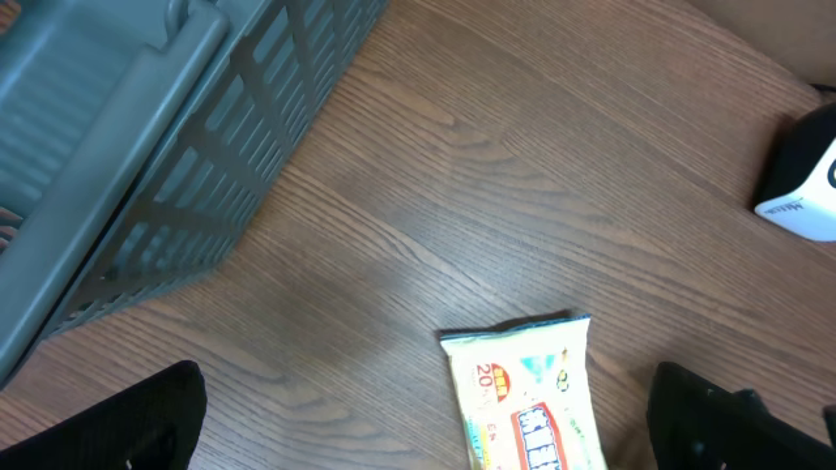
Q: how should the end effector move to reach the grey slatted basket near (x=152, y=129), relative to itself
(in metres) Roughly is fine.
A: Move 0.08 m left, 0.04 m up and 0.06 m forward.
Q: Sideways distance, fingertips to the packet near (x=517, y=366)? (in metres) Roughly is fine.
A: Around 0.09 m right.
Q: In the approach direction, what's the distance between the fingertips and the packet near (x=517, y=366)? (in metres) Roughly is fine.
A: Looks like 0.23 m.
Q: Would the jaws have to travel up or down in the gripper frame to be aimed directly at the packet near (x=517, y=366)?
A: To aim directly at the packet near (x=517, y=366), the end effector must shift, in its own frame, down.
